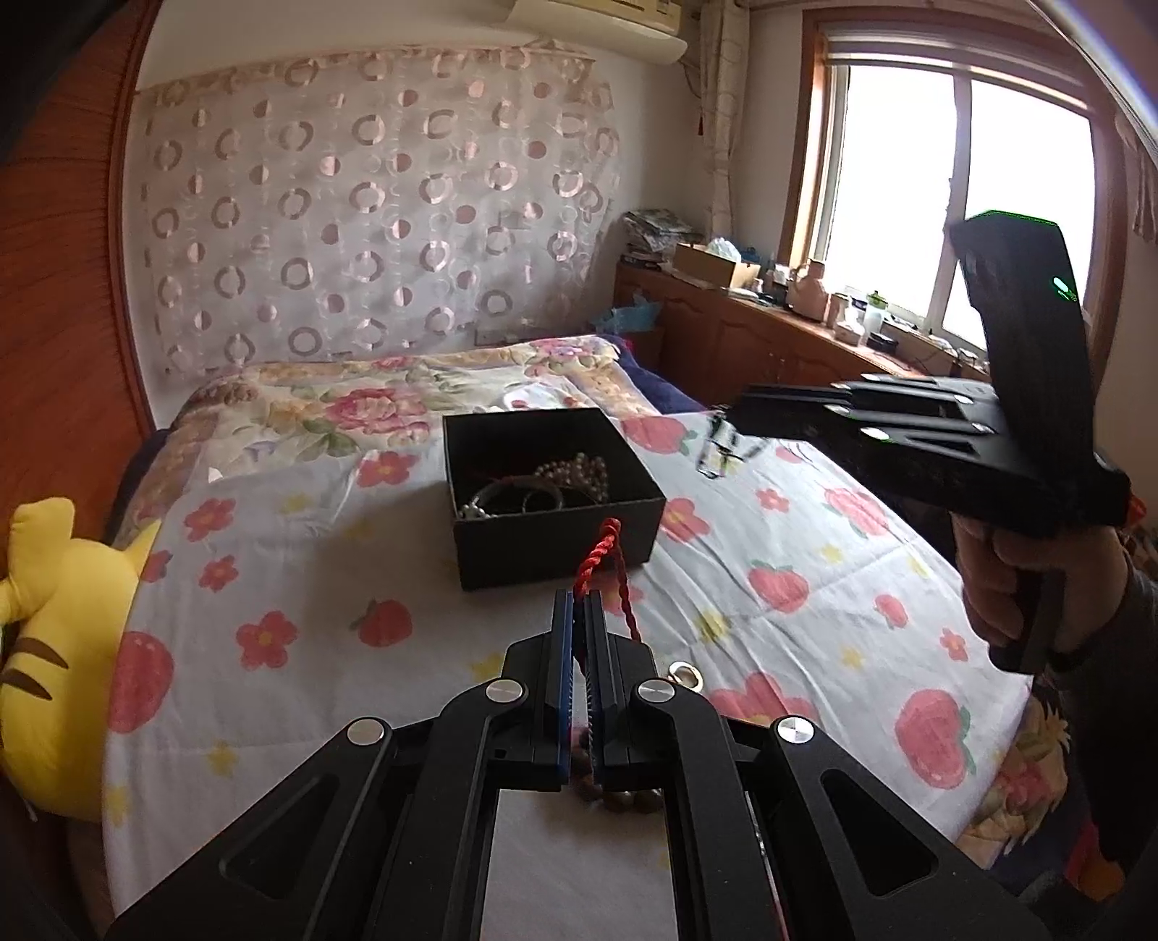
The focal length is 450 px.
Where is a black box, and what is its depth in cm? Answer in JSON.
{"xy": [516, 547], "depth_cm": 25.3}
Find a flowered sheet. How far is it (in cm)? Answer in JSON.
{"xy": [283, 615], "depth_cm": 22.5}
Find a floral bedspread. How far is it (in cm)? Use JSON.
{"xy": [267, 416], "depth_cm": 89.7}
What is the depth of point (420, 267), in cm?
173.9
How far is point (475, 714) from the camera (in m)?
0.069
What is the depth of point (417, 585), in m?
0.264
